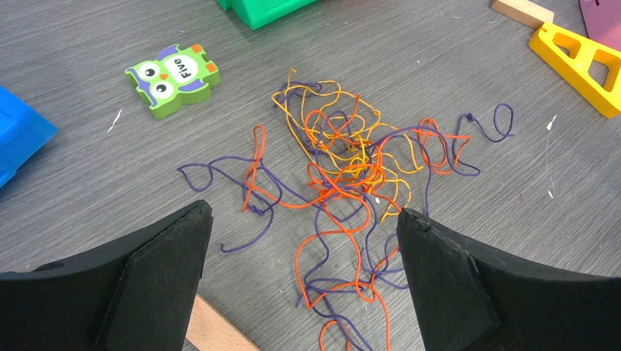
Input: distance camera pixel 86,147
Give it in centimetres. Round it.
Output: Its depth is about 26cm.
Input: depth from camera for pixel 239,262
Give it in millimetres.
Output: I'd estimate 250mm.
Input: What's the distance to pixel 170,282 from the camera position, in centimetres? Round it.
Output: Its depth is about 10cm.
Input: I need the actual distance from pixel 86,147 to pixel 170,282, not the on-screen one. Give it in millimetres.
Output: It comes to 218mm.
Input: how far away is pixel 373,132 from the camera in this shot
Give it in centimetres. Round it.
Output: Roughly 31cm.
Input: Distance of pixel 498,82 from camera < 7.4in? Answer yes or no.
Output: no
